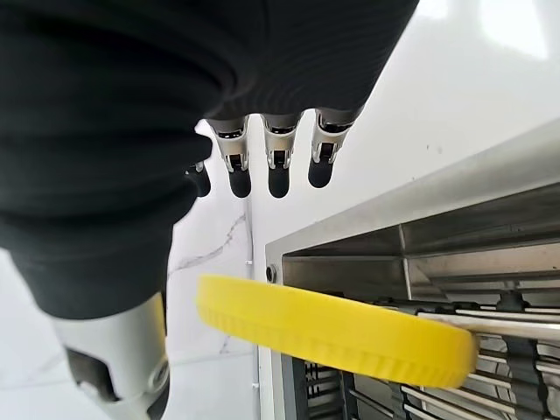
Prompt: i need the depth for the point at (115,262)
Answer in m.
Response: Estimated at 0.059 meters.

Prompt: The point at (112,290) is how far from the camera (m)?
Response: 0.063 meters from the camera.

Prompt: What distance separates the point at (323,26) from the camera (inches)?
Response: Around 2.4 inches.

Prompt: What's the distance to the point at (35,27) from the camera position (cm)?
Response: The point at (35,27) sits about 3.9 centimeters away.

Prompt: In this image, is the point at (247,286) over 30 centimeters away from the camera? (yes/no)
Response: No.

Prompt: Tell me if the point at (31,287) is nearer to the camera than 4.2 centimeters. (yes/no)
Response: No.

